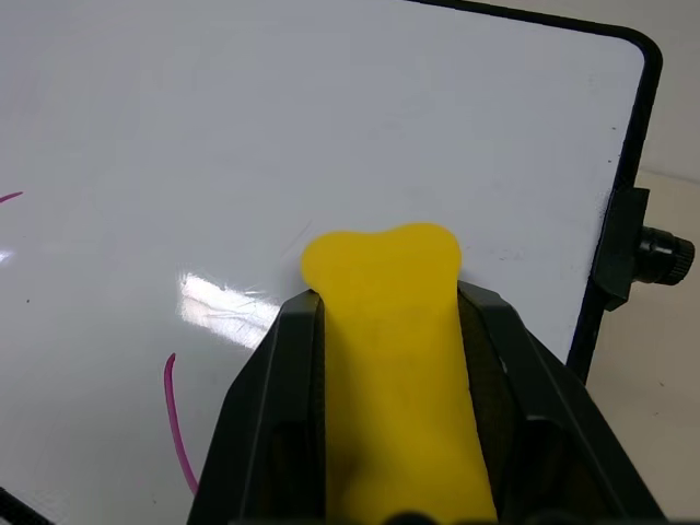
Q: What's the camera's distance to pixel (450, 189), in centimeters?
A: 13.5 centimeters
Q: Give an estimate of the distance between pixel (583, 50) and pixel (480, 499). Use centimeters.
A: 14.0 centimeters
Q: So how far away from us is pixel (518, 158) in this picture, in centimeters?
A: 13.5 centimeters
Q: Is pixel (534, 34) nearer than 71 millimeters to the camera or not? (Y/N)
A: N
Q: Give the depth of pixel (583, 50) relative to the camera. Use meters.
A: 0.141 meters
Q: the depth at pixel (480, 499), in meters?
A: 0.077 meters
